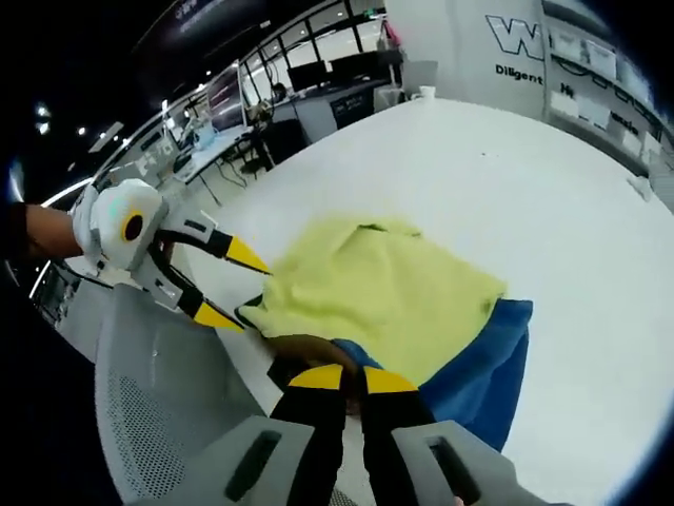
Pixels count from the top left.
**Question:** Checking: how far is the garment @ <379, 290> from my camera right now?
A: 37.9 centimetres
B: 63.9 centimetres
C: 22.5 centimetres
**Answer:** C

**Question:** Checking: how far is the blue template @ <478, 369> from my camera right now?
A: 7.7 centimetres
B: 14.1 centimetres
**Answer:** B

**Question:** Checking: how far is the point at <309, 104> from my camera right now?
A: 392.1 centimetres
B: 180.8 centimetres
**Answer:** B

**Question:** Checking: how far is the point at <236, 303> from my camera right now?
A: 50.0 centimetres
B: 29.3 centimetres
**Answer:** B

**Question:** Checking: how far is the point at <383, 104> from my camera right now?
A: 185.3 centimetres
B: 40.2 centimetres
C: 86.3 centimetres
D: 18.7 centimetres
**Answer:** A

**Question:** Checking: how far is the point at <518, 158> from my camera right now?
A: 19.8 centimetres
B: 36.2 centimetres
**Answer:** B

